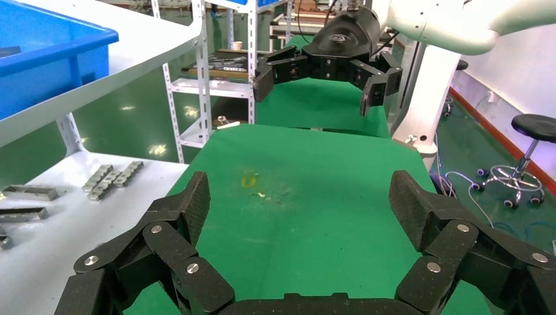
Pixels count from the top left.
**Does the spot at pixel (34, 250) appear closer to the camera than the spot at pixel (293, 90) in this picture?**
yes

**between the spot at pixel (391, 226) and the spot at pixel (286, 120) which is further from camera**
The spot at pixel (286, 120), I'd say.

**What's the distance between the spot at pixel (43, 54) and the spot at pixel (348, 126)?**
I'd say 114.9 centimetres.

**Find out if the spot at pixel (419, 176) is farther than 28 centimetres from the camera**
yes

